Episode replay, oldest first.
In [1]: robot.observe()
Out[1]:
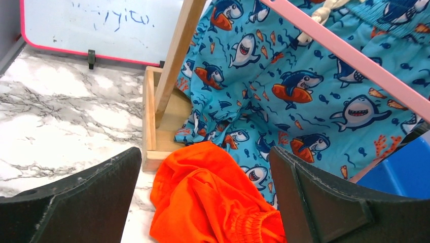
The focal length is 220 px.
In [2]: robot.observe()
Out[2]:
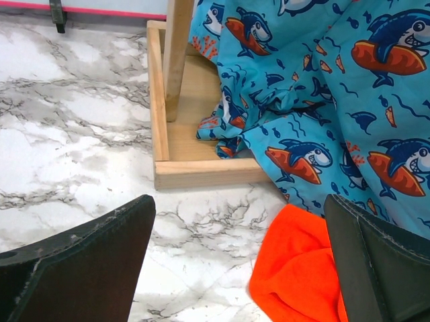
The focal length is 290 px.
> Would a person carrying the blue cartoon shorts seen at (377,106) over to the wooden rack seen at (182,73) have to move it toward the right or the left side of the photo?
Left.
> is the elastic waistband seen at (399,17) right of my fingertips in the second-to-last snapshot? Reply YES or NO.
YES.
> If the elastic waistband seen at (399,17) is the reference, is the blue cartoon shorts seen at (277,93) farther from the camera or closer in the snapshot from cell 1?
Farther.
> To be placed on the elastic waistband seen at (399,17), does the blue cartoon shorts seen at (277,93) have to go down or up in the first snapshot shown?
Up.
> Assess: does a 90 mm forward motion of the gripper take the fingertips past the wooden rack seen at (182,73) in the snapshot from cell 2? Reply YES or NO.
NO.
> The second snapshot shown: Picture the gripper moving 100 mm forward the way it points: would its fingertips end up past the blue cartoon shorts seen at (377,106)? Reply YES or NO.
NO.
